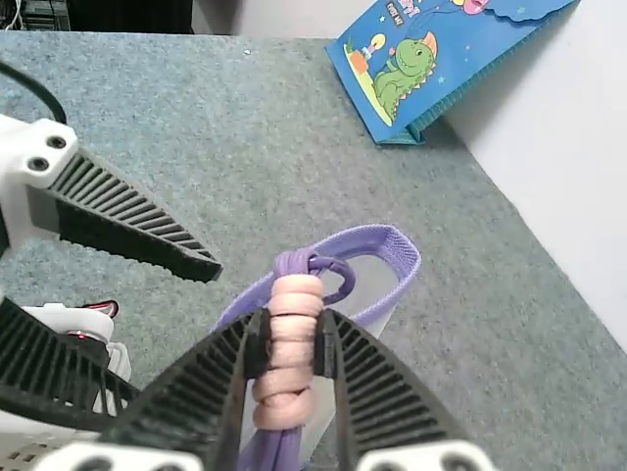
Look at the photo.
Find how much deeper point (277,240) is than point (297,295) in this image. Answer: 30.2 cm
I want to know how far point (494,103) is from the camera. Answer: 58.1 cm
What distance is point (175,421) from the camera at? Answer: 8.7 cm
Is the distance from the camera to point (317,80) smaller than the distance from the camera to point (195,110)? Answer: No
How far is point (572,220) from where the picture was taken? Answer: 51.9 cm
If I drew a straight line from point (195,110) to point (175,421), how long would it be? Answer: 48.8 cm
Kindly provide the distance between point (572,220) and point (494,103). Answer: 18.0 cm
